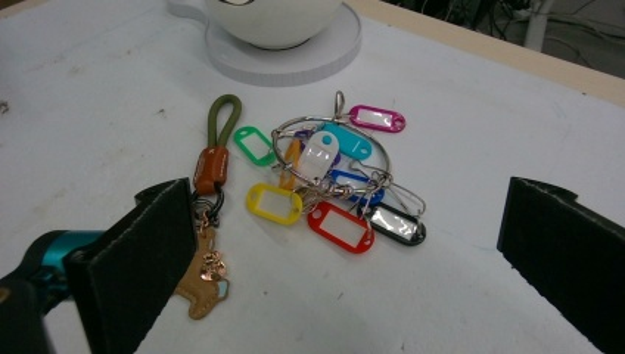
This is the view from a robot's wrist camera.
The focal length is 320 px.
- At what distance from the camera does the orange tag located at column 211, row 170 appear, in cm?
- About 23.2 centimetres
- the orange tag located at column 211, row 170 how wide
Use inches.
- About 0.9 inches
